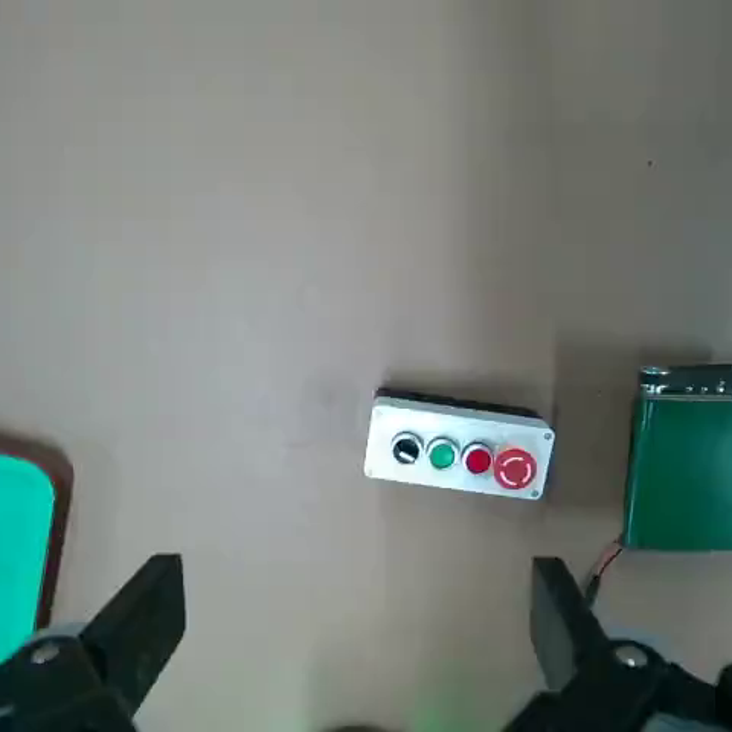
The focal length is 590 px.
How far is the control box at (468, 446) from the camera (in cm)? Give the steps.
True size ~ 16.9 cm
Endpoints: (370, 432), (550, 458)
Size in the image = sqrt((550 - 370)**2 + (458 - 432)**2) = 182 px
Depth = focal length * true size / size in the image = 590 * 16.9 / 182 = 54.8 cm
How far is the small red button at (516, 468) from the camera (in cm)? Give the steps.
True size ~ 3.7 cm
Endpoints: (494, 468), (536, 468)
Size in the image = 536 - 494 = 42 px
Depth = focal length * true size / size in the image = 590 * 3.7 / 42 = 52.0 cm
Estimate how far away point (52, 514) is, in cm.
61.0
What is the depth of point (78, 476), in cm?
62.6
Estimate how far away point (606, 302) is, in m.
0.584
